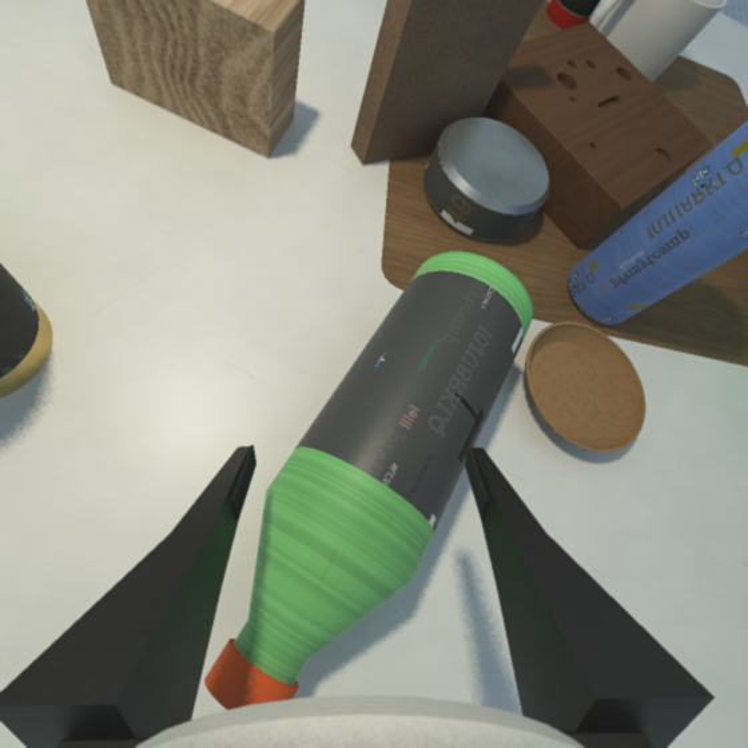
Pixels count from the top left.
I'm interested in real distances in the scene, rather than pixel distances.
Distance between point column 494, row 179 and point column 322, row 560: 25 centimetres
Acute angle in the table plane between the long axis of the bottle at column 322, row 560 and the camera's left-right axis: 59°
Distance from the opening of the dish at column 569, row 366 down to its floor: 1 centimetre
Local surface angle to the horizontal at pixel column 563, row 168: 90°
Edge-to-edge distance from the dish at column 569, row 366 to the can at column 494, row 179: 7 centimetres
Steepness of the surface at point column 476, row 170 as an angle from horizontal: 0°
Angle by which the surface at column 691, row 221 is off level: 90°
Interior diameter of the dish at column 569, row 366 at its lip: 8 centimetres
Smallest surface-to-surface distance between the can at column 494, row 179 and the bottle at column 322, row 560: 7 centimetres
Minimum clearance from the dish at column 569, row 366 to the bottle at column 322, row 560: 2 centimetres
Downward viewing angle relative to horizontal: 64°
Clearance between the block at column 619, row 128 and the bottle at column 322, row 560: 14 centimetres
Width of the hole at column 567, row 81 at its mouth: 2 centimetres
